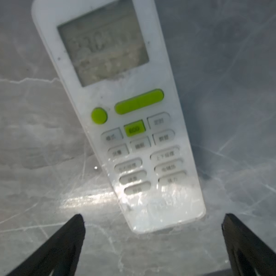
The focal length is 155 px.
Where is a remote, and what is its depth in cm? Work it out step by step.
Location: (119, 119)
Edge pixels: (78, 119), (177, 95)
Size in pixels = sqrt((177 - 78)^2 + (119 - 95)^2) = 102 px
Real size ≈ 5.7 cm
Depth = focal length * real size / size in pixels = 155 * 5.7 / 102 = 8.7 cm
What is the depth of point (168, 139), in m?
0.09
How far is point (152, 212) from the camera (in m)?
0.11
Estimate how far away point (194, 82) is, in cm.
9.5
